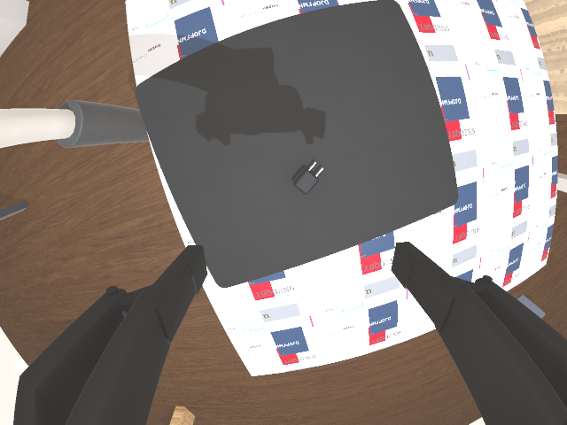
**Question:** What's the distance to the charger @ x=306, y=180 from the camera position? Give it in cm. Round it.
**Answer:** 33 centimetres

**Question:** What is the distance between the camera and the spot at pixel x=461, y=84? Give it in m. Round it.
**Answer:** 0.30 metres

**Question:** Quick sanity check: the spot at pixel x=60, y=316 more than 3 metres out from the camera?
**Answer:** nope

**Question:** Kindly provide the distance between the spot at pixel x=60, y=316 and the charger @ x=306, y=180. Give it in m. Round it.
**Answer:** 2.22 metres

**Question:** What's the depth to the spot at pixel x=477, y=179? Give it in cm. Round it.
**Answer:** 35 centimetres

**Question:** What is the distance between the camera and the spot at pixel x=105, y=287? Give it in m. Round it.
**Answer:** 1.14 metres

